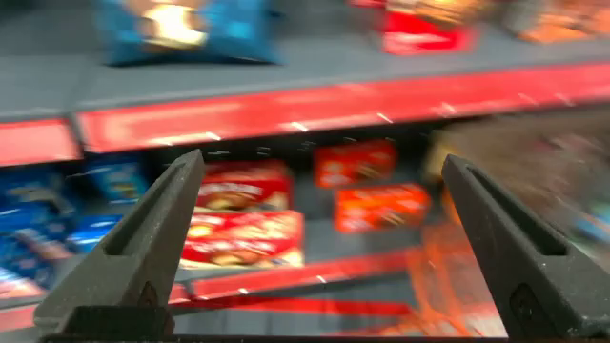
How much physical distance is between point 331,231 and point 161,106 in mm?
439

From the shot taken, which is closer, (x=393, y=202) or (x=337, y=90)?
(x=337, y=90)

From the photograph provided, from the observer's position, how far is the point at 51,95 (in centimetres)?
29.1

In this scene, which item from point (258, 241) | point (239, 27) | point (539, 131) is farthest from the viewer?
point (258, 241)

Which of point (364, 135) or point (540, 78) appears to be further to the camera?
point (364, 135)

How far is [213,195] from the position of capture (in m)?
0.60

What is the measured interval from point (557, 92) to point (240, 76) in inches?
14.05

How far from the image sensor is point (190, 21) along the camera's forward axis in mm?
282

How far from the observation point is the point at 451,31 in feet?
1.10

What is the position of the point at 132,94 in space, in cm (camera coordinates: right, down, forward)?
(-16.1, -7.0, 28.8)

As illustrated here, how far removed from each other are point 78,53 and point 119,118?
12.1 centimetres

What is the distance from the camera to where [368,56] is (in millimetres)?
332

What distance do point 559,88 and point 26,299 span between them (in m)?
0.90

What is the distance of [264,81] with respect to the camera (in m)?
0.30

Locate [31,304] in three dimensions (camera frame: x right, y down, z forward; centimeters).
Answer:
(-50.7, 24.8, 57.0)

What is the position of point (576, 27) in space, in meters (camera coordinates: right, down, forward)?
(0.315, -0.167, 0.367)

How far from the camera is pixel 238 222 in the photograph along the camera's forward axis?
1.760 ft

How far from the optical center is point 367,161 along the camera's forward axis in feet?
2.17

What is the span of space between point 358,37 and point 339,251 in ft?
1.32

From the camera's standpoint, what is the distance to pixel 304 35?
0.36m

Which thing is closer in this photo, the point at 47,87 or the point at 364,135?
the point at 47,87

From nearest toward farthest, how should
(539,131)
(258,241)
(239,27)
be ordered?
(239,27)
(539,131)
(258,241)

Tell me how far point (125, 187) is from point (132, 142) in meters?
0.30
